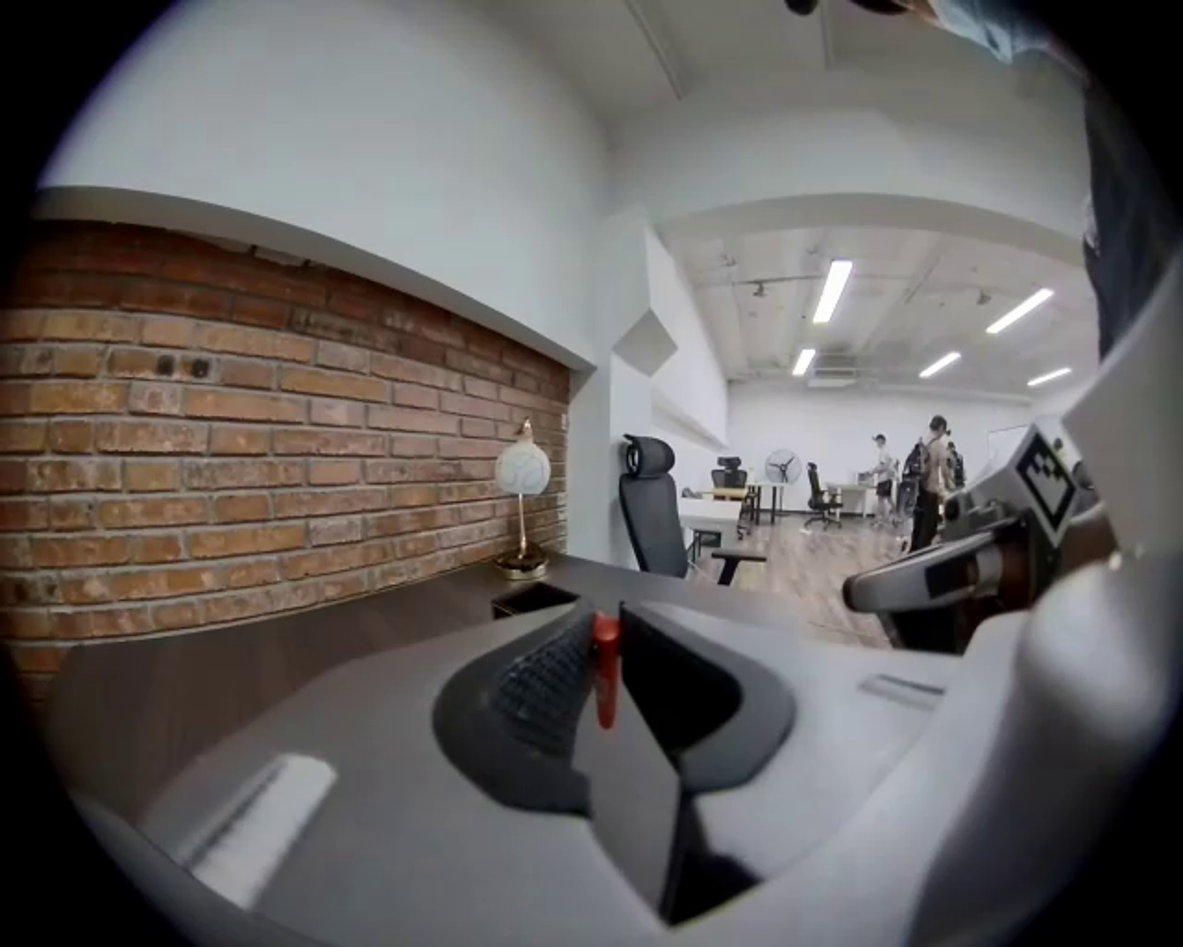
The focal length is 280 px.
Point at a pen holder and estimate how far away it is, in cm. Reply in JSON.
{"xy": [538, 598], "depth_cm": 36.5}
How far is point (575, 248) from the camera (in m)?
0.872
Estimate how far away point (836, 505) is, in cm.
395.7
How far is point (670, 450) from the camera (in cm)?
116.4
